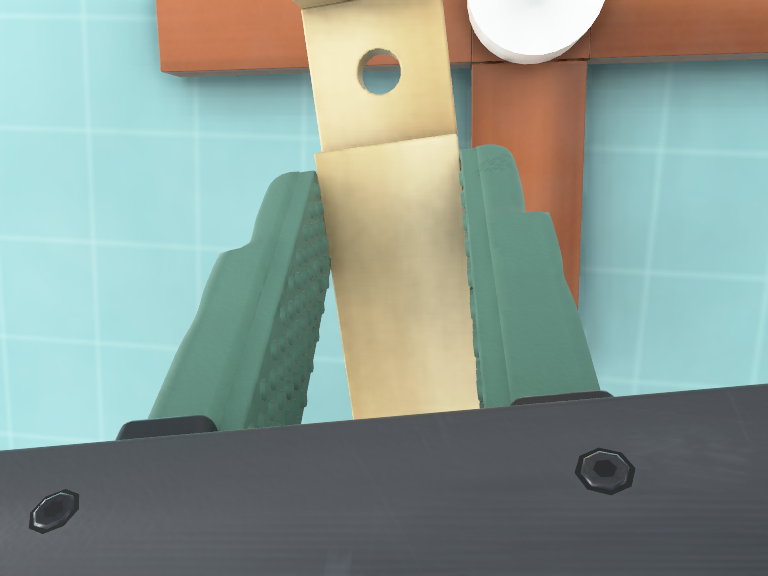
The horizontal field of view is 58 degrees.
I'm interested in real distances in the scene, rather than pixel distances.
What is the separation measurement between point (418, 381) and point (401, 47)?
0.235 ft

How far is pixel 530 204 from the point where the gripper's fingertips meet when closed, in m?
0.140

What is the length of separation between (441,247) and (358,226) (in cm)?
1.8

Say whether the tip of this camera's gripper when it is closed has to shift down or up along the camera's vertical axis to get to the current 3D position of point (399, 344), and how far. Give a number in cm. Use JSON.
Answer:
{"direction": "down", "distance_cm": 3.1}

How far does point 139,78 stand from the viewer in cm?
31.0

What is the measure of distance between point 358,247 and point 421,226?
0.014 m

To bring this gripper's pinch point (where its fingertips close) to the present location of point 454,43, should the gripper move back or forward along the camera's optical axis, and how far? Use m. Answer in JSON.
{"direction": "forward", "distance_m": 0.120}

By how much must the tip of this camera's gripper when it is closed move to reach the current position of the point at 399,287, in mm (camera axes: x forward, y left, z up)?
(-3, -1, -19)

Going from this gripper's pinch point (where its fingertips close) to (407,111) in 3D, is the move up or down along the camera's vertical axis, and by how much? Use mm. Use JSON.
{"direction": "up", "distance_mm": 19}

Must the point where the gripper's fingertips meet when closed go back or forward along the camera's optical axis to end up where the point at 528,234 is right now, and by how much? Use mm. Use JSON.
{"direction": "back", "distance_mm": 40}

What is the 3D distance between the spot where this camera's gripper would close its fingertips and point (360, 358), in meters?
0.035

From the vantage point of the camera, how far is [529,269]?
0.105 meters

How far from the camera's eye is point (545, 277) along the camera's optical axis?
0.103 meters

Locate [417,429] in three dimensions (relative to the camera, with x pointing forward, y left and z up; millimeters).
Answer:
(66, -3, -13)

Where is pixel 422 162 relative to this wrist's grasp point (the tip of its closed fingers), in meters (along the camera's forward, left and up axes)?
(-0.008, -0.006, 0.007)

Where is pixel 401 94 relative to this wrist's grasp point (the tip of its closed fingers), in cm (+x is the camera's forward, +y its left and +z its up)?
(-0.2, -0.1, 2.2)

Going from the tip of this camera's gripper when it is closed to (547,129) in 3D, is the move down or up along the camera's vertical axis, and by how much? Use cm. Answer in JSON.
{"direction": "up", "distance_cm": 4.3}

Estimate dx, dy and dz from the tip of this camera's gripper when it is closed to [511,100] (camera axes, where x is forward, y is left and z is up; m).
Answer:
(0.121, -0.048, 0.054)

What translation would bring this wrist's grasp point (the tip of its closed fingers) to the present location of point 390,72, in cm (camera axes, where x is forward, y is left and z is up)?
(14.4, 0.0, 7.2)

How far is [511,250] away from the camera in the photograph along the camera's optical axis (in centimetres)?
10.9
